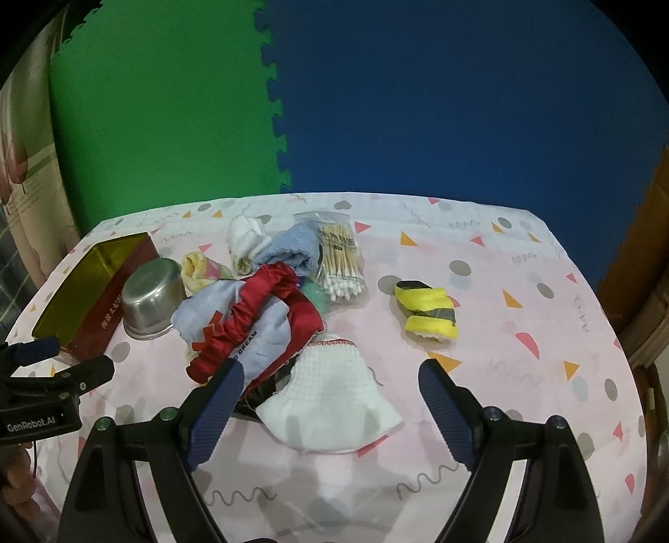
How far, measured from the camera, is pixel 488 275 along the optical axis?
0.973ft

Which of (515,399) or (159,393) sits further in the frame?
(159,393)

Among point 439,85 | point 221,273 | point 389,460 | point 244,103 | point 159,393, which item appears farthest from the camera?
point 244,103

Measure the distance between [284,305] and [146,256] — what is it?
302mm

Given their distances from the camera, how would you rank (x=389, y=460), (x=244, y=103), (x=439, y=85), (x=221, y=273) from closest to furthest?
(x=389, y=460)
(x=221, y=273)
(x=439, y=85)
(x=244, y=103)

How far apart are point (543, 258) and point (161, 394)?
56.3 cm

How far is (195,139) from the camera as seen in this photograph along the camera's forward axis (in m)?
0.42

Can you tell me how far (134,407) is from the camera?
18.1 centimetres

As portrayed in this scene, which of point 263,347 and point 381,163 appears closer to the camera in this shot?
point 263,347

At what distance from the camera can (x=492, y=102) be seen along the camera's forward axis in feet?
0.99

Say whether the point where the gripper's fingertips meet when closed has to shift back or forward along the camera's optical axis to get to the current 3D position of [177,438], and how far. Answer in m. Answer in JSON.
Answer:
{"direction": "back", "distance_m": 0.069}

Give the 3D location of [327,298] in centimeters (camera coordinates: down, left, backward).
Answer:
(1.0, 0.3, -25.7)

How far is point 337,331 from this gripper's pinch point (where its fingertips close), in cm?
12.2

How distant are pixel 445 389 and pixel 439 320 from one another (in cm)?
14.0

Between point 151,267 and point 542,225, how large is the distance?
0.70 meters

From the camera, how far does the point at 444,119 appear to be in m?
0.35

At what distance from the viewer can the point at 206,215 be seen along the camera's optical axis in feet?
1.49

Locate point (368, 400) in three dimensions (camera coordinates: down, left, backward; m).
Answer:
(0.080, -0.028, -0.169)

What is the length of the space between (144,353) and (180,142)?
45.3 centimetres

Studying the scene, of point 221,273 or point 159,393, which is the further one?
point 221,273

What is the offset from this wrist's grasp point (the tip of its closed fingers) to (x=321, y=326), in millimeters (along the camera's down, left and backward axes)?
(-7, 7, -70)

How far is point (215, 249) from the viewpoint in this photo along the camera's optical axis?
1.201 feet

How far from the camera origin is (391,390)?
0.662 feet

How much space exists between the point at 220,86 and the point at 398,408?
22.56 inches

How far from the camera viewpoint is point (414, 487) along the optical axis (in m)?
0.14

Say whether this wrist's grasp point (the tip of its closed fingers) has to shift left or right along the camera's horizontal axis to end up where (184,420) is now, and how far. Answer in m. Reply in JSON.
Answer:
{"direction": "left", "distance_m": 0.048}

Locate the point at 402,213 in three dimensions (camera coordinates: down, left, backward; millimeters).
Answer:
(-127, -122, -411)
